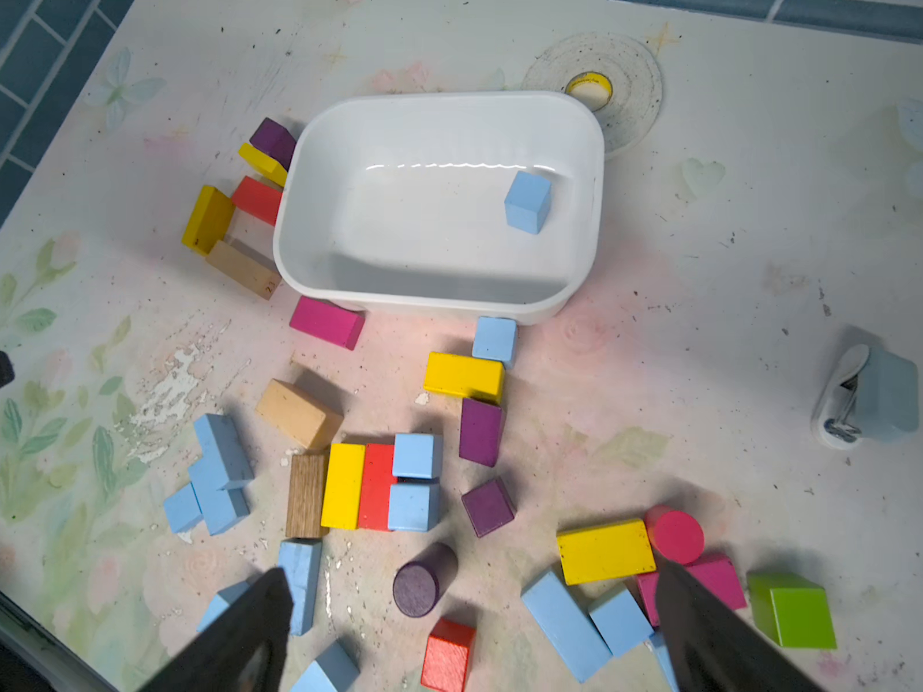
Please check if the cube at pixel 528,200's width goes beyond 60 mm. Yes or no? No.
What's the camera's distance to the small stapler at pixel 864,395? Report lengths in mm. 241
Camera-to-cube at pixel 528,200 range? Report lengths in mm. 312
